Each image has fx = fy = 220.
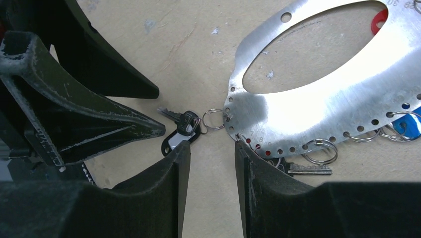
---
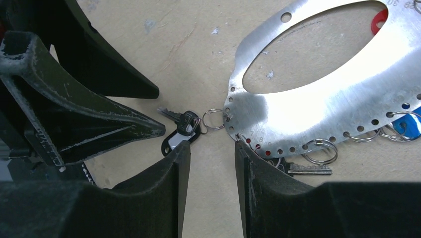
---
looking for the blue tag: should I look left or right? right
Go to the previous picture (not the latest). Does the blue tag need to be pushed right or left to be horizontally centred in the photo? left
